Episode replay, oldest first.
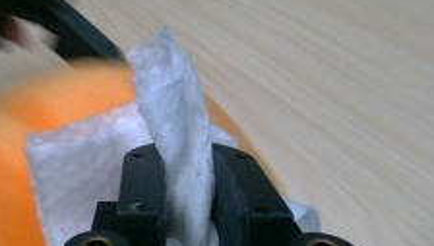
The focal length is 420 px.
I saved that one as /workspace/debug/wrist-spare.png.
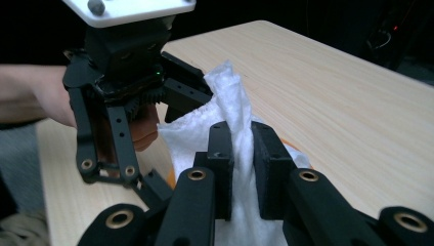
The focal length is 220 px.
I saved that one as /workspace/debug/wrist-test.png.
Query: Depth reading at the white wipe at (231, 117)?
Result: It's about 10.3 cm away.
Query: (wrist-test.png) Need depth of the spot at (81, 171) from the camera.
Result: Approximately 12.0 cm.
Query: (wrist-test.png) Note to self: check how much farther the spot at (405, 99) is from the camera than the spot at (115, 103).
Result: 22.2 cm.
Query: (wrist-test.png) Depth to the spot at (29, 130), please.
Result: It's 121.0 cm away.
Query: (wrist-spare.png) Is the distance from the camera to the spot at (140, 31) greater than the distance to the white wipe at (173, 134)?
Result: yes
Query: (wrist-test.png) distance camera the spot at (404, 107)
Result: It's roughly 35.6 cm from the lens.
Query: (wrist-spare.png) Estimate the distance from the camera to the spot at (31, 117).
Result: Close to 11.9 cm.
